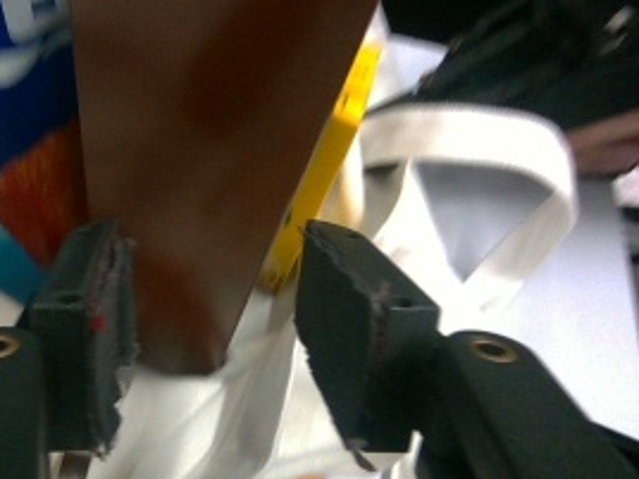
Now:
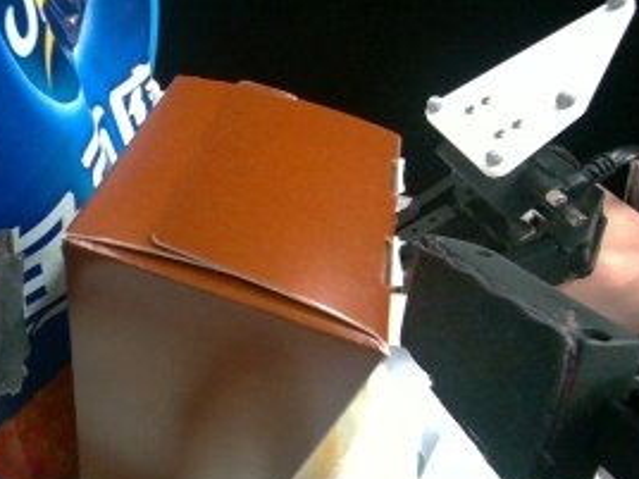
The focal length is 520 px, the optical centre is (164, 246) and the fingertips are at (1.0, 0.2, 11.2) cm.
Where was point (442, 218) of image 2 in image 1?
[512, 36]
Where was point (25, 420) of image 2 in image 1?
[35, 165]
